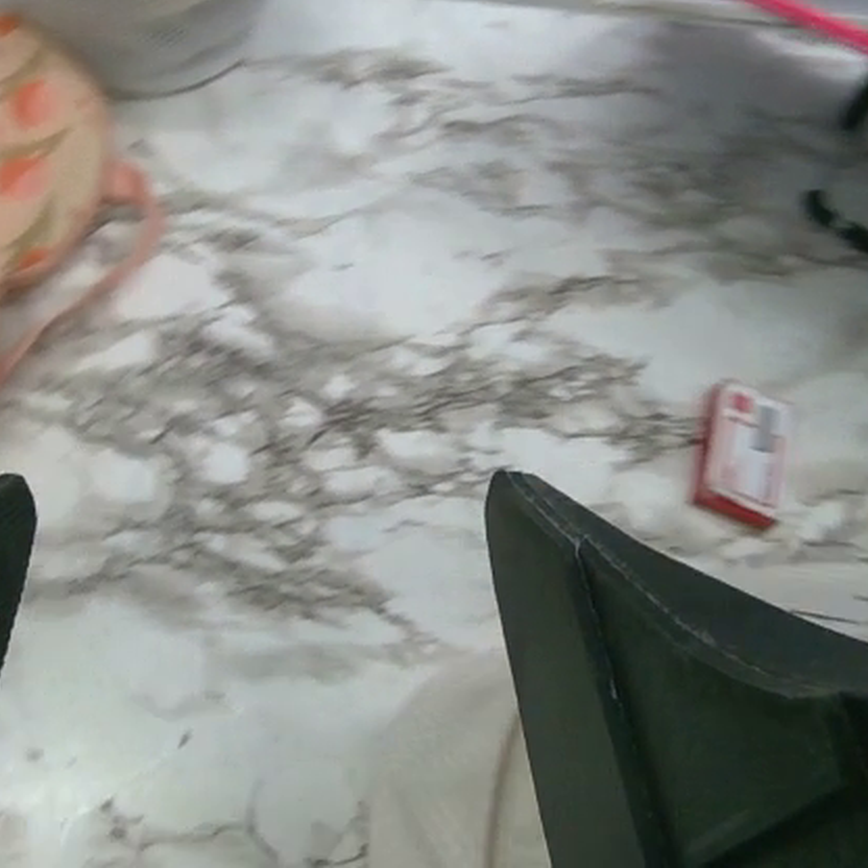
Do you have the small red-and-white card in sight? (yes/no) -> Yes
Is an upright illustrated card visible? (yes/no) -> No
